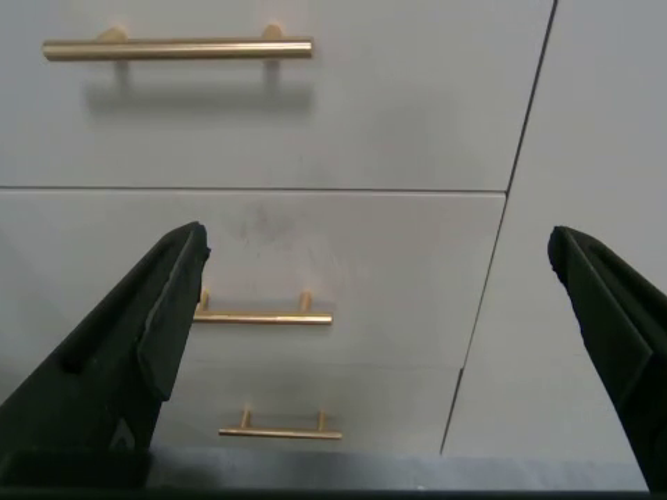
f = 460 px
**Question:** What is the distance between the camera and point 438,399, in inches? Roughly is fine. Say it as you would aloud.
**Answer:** twenty-two inches

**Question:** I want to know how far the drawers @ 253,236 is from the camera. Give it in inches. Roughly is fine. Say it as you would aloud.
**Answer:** fifteen inches

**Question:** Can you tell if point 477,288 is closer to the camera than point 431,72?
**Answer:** no

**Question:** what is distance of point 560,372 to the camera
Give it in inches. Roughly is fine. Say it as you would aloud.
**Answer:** twenty-one inches

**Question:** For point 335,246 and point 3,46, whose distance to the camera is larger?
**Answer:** point 335,246

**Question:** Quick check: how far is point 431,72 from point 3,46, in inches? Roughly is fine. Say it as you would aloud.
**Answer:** ten inches

